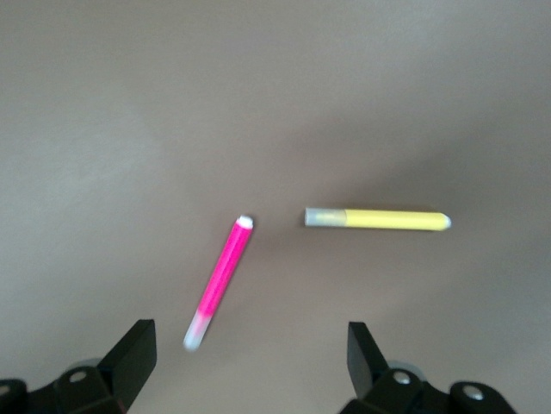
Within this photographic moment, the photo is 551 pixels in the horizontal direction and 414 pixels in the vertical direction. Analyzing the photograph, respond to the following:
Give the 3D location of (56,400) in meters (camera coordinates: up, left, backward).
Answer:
(-0.056, 0.065, -0.097)

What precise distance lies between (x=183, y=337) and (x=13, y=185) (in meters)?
0.200

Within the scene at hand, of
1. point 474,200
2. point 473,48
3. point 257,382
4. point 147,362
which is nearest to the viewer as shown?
point 147,362

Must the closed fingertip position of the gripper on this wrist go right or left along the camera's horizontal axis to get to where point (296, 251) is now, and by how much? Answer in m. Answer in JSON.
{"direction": "right", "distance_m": 0.028}

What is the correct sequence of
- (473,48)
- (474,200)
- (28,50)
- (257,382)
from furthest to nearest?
(257,382) > (474,200) > (473,48) > (28,50)

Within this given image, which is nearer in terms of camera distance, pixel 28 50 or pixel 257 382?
pixel 28 50

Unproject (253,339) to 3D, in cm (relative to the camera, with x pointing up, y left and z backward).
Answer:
(-12.8, 2.4, -32.5)

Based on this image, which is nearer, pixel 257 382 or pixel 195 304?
pixel 195 304

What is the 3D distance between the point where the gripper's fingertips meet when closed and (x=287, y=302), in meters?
0.160

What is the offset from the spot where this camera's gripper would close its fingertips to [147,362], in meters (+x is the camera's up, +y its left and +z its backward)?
(-0.005, 0.044, 0.024)

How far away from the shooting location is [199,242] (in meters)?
0.301

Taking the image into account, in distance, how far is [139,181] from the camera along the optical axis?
286 millimetres

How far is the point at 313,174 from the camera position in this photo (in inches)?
11.68

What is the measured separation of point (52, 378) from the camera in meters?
0.316

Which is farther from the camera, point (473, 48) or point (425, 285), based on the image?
point (425, 285)

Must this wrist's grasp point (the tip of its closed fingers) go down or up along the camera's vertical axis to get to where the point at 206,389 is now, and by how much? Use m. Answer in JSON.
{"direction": "down", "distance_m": 0.122}

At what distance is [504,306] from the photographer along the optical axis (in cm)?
34.0

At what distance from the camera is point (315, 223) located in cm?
29.7

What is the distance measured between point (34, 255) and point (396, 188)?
1.080 feet

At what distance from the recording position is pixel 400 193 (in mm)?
307

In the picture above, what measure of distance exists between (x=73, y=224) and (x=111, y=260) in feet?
0.147

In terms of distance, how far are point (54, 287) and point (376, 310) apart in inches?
11.93

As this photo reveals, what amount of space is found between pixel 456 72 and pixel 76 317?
40.8 centimetres

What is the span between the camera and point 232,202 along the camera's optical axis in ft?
0.971

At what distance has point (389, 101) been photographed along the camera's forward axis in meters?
0.289

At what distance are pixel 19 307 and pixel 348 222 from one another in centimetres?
30.7

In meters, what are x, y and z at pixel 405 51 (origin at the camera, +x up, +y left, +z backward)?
(0.133, -0.108, -0.281)
